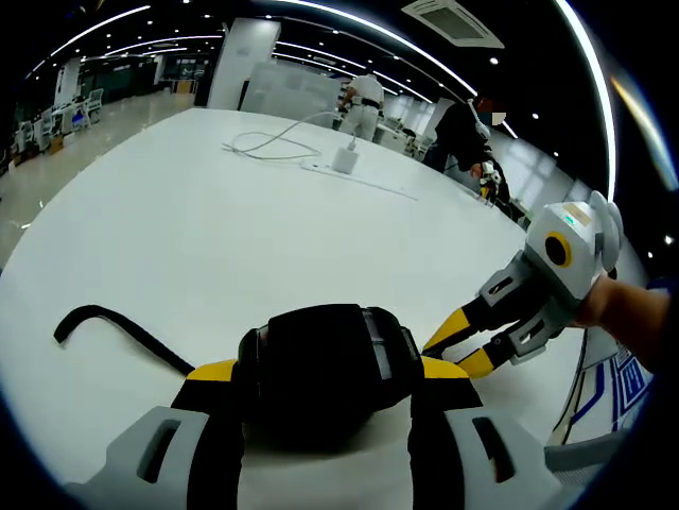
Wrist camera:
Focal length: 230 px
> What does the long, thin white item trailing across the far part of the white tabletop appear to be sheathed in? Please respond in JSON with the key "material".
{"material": "plastic"}
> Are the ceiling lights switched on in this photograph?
Yes, they are on.
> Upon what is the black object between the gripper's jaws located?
On the white table
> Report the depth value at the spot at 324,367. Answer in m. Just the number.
0.068
